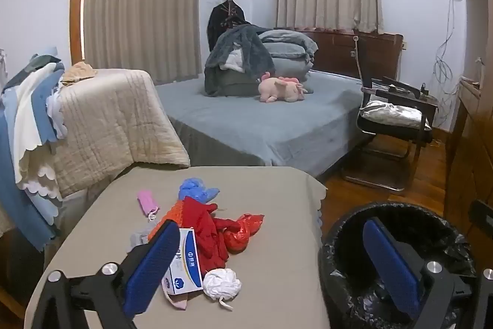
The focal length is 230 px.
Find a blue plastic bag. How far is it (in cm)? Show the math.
Position in the image: (196, 189)
Endpoints: (179, 187), (218, 194)
Apparent size = √((218 - 179)² + (194 - 187)²) = 40 px
Real size ≈ 9.6 cm
Distance = focal length × real size / apparent size = 230 × 9.6 / 40 = 55.2 cm
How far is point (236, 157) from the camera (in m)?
0.94
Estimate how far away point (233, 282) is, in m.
0.31
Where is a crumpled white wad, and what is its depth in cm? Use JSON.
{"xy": [221, 285], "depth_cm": 30.1}
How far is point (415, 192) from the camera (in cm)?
132.3
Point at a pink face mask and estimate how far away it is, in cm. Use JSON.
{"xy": [147, 203], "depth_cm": 48.0}
